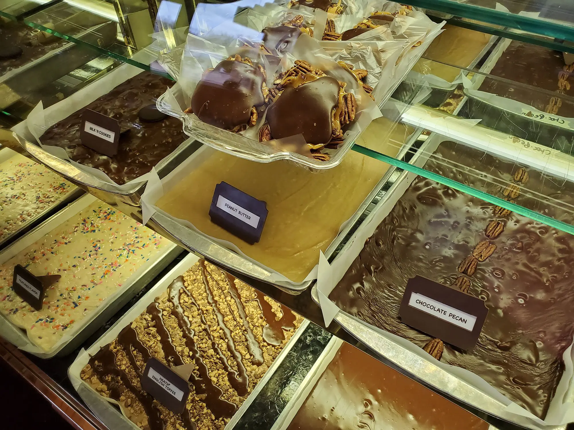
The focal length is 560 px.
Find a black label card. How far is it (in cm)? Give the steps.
Pixel: (442, 312)
Opposite edges: (404, 294), (481, 329)
Apparent size = sqrt((481 - 404)^2 + (329 - 294)^2) = 85 px
True size ≈ 8.5 cm
Depth = focal length * true size / apparent size = 560 * 8.5 / 85 = 56.0 cm
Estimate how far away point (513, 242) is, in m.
0.666
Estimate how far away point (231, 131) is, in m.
0.634
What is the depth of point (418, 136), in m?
0.625
